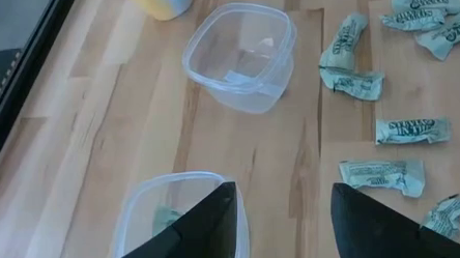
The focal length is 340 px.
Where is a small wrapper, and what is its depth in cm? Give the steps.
Location: (421, 130)
Endpoints: (376, 132), (449, 130)
Size in the image = sqrt((449 - 376)^2 + (132 - 130)^2) = 73 px
Physical size ≈ 5.2 cm
Distance from the camera = focal length * physical size / size in the image = 340 * 5.2 / 73 = 24.2 cm
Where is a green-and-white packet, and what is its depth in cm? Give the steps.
Location: (398, 173)
Endpoints: (343, 178), (424, 178)
Size in the image = 424 - 343 = 81 px
Physical size ≈ 5.5 cm
Distance from the camera = focal length * physical size / size in the image = 340 * 5.5 / 81 = 23.1 cm
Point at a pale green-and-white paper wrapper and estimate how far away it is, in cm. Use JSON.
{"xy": [436, 40], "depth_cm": 27.9}
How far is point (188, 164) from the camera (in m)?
0.301
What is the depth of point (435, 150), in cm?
24.6
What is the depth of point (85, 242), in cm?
29.3
